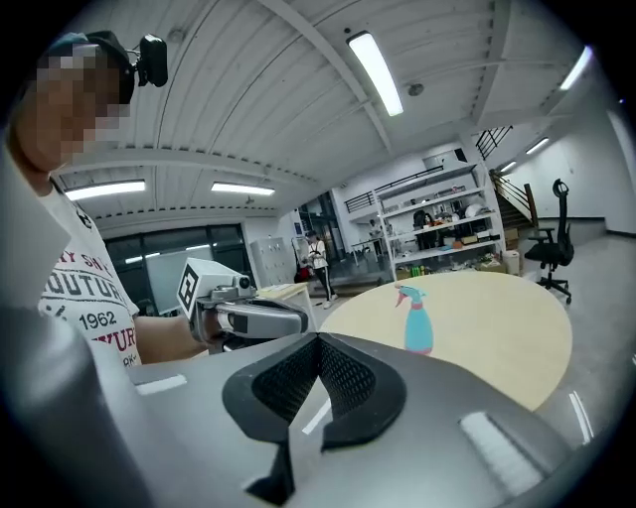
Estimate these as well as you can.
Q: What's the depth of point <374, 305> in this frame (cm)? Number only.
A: 76.5
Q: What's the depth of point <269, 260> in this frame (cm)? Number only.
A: 392.5
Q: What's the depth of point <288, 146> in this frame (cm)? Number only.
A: 207.9
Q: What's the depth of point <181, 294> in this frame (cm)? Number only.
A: 17.3
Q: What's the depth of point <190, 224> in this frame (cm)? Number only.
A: 308.7
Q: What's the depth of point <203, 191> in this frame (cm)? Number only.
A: 245.0
